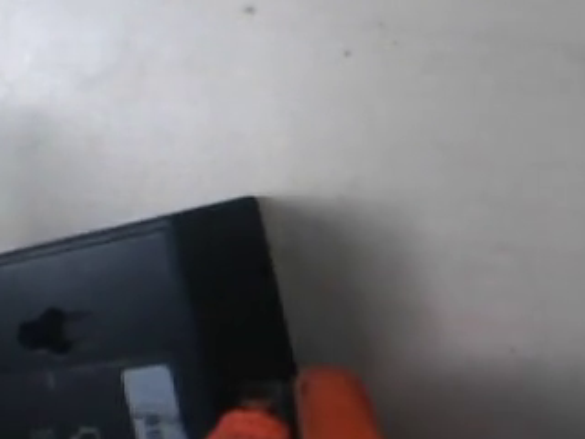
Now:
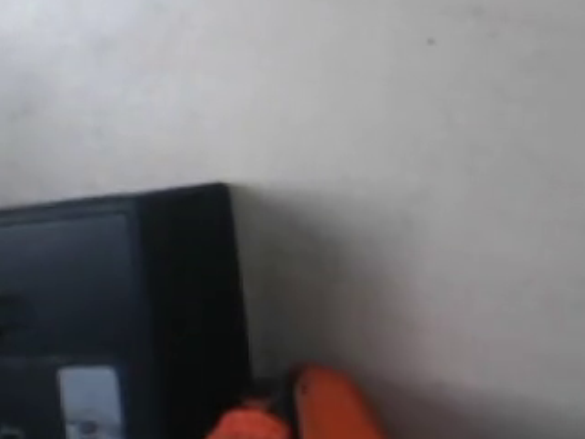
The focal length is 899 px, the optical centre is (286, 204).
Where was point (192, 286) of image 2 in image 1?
moved
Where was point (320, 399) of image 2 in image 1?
on the gripper
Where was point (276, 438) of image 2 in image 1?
on the gripper
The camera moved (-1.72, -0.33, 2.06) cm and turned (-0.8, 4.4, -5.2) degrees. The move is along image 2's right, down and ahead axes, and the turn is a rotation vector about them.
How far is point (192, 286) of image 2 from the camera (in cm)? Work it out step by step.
Match in image 1: it moved, so can't triangulate
Depth ≈ 11.6 cm
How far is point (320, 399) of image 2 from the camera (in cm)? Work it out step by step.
Match in image 1: it moves with the camera, so can't triangulate
Depth ≈ 10.9 cm
